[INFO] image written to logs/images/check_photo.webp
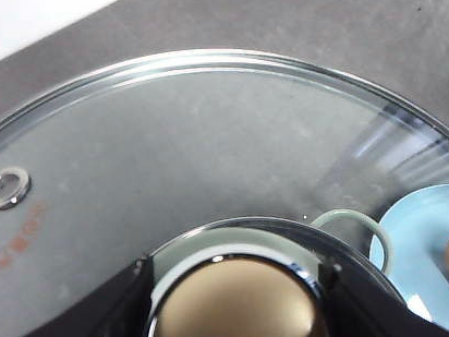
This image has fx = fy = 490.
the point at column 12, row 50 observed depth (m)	0.697
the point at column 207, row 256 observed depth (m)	0.109
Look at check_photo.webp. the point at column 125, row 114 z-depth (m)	0.573
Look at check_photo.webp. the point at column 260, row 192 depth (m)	0.530
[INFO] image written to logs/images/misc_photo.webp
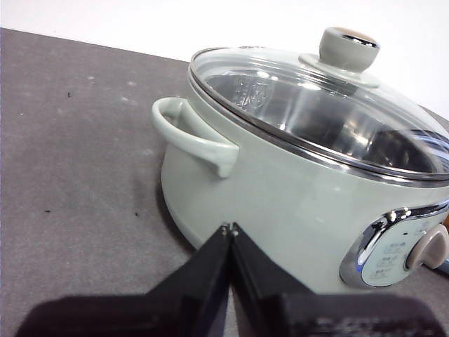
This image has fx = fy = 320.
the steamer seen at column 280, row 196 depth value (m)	0.200
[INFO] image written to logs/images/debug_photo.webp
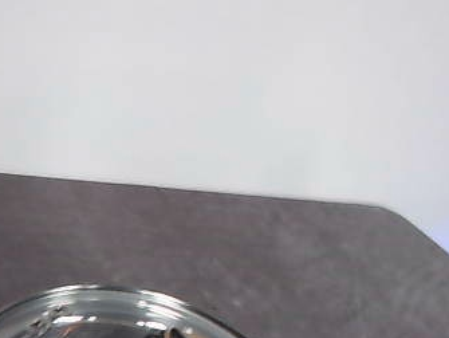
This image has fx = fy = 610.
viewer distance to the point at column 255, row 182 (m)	1.081
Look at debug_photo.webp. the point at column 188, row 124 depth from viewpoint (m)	0.942
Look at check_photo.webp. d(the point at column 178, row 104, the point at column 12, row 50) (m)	0.273
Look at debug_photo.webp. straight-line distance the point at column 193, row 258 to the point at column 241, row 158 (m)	0.275
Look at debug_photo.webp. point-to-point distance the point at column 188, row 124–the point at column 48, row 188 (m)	0.240
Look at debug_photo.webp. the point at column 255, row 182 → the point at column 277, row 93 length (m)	0.170
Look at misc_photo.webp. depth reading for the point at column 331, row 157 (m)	0.186
